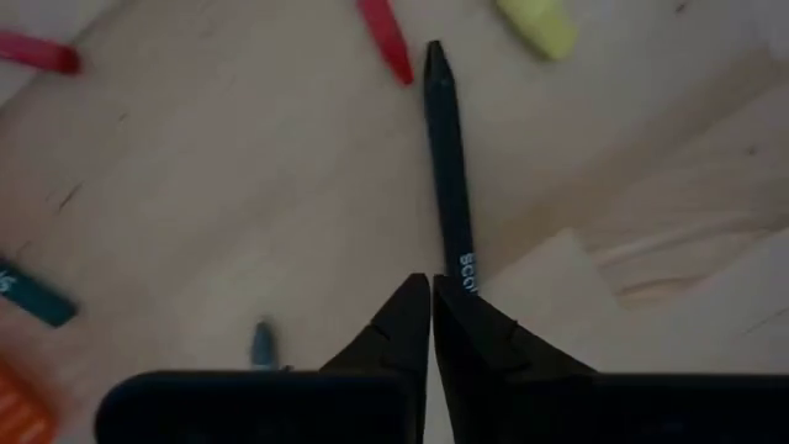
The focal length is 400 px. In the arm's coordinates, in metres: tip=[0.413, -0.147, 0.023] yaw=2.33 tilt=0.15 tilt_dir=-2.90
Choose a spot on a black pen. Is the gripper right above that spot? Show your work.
Black pen: at (441, 115)
Where the gripper would land: (421, 263)
Gap right in the picture ≈ 0.004 m
Gap up in the picture ≈ 0.048 m
Picture right, in the arm's axes = (cos(yaw), sin(yaw)) = (cos(2.33), sin(2.33)) = (-0.688, 0.725)
Picture up, in the arm's axes = (-sin(yaw), cos(yaw)) = (-0.725, -0.688)
Move = gap right · picture right + gap up · picture up = 0.004 · (-0.688, 0.725) + 0.048 · (-0.725, -0.688) = (-0.038, -0.030) m
New position = tip + move = (0.413, -0.147) + (-0.038, -0.030) = (0.375, -0.177) m
Length of the move = √((-0.038)² + (-0.030)²) = 0.048 m
Lined up (within 0.02 m)? 0.048 ≥ 0.02, so no
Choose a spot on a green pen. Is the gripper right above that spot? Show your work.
Green pen: at (22, 290)
Where the gripper would land: (421, 263)
Gap right in the picture ≈ -0.133 m
Gap up in the picture ≈ -0.006 m
Picture right, in the arm's axes = (cos(yaw), sin(yaw)) = (cos(2.33), sin(2.33)) = (-0.688, 0.725)
Picture up, in the arm's axes = (-sin(yaw), cos(yaw)) = (-0.725, -0.688)
Move = gap right · picture right + gap up · picture up = -0.133 · (-0.688, 0.725) + (-0.006) · (-0.725, -0.688) = (0.096, -0.092) m
New position = tip + move = (0.413, -0.147) + (0.096, -0.092) = (0.509, -0.239) m
Length of the move = √(0.096² + (-0.092)²) = 0.133 m
Lined up (within 0.02 m)? 0.133 ≥ 0.02, so no
